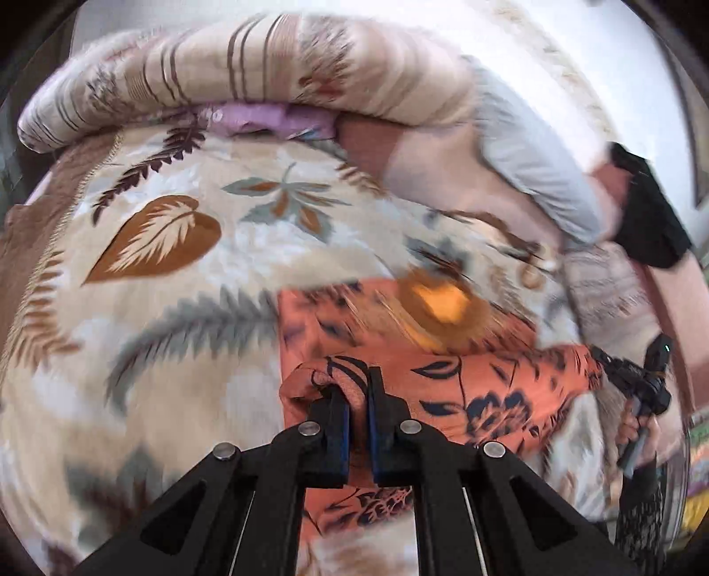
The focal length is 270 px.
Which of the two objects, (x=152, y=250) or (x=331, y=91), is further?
(x=331, y=91)

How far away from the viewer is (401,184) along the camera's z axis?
48.3 cm

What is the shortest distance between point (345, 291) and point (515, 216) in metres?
0.505

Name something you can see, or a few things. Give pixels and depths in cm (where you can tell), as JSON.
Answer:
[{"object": "grey pillow", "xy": [532, 155], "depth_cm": 37.7}, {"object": "leaf-patterned blanket", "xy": [186, 337], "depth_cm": 21.3}, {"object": "purple cloth", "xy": [270, 120], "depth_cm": 29.3}, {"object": "striped bolster", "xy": [248, 75]}]

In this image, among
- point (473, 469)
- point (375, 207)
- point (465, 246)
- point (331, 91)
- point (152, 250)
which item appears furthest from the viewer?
point (465, 246)

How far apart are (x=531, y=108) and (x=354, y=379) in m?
0.644

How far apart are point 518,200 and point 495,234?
0.360 ft

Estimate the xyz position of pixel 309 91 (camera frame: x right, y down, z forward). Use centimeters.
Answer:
(-5.5, -26.6, 25.9)

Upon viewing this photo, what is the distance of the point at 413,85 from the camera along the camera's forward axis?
246mm

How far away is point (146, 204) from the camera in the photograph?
0.788ft

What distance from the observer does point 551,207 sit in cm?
50.3

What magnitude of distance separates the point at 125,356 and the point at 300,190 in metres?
0.306

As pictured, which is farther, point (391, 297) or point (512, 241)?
point (512, 241)

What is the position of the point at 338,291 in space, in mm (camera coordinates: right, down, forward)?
(-17, -16, 305)

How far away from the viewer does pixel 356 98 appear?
0.279 m

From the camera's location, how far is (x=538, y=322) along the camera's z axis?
50.6 centimetres

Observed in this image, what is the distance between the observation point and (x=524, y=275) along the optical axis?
1.865 feet

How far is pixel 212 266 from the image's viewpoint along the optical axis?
0.829ft
